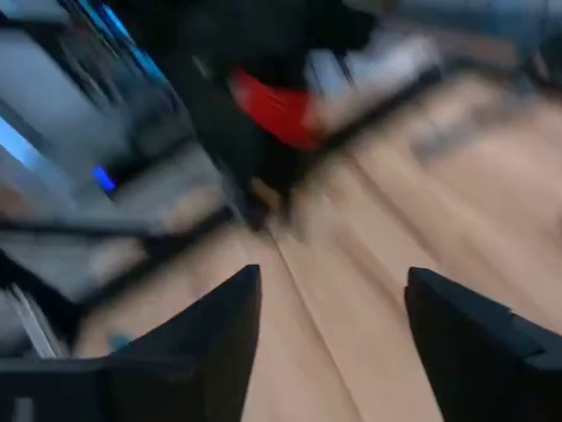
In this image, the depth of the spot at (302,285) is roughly 0.432 m.
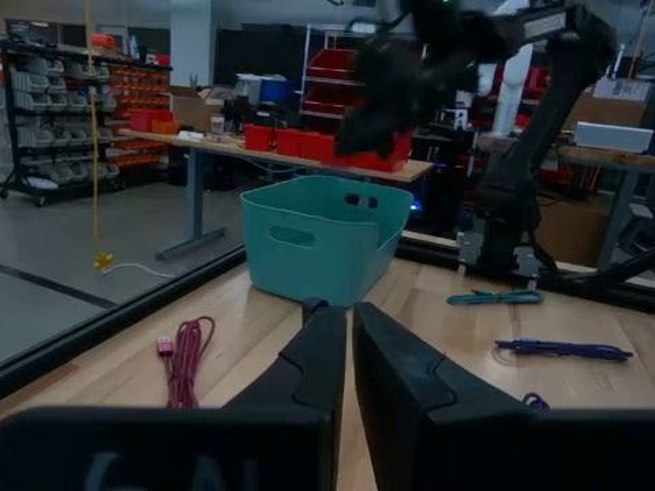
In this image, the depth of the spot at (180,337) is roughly 0.436 m.
